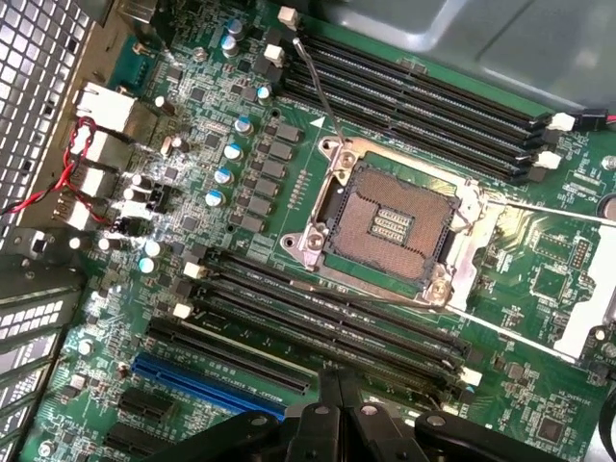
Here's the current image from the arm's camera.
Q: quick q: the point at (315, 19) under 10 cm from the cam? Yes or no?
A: No
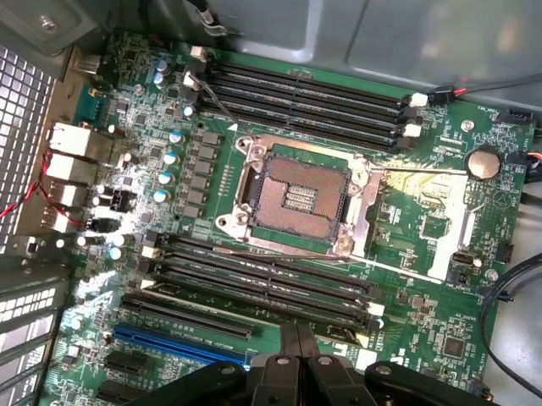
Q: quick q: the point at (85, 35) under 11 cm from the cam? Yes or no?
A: No
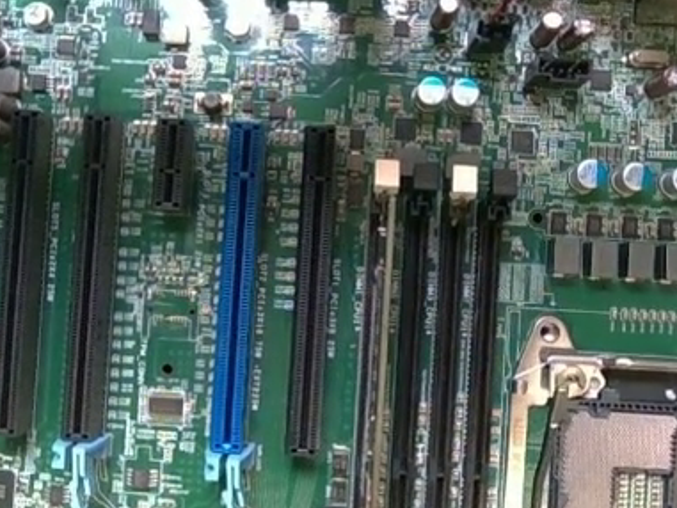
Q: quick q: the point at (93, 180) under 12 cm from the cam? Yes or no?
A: No
